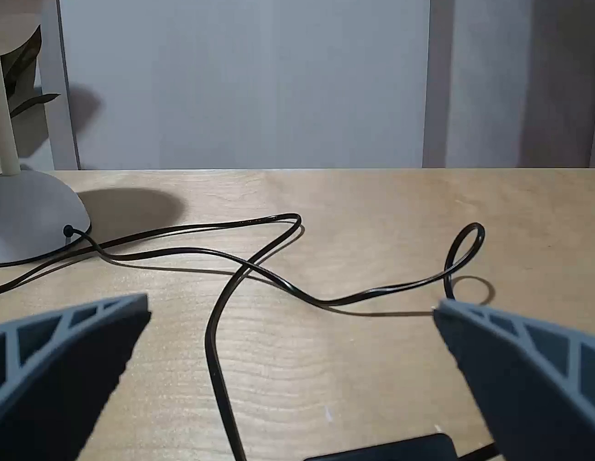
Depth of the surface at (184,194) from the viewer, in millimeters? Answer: Roughly 490mm.
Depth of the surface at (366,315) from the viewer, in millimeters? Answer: Roughly 286mm.
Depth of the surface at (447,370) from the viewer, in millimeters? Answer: Roughly 239mm.
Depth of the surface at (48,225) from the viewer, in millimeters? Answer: Roughly 361mm.
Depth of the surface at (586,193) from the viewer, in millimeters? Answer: Roughly 474mm.
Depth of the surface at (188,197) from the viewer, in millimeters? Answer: Roughly 484mm.
